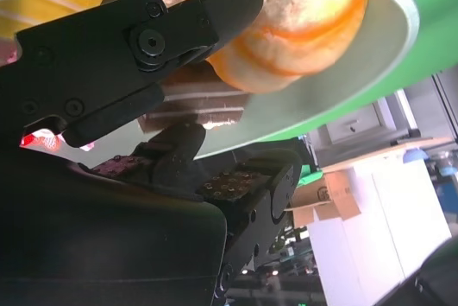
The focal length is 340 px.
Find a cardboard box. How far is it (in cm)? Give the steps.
Pixel: (329, 197)
Opposite edges: (291, 211), (351, 191)
Size in pixels = sqrt((351 - 291)**2 + (211 - 191)**2) = 63 px
True size ~ 48.0 cm
Distance = focal length * true size / size in pixels = 340 * 48.0 / 63 = 259.0 cm
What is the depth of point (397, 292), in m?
0.15
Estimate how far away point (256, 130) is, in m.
0.22
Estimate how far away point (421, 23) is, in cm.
35.1
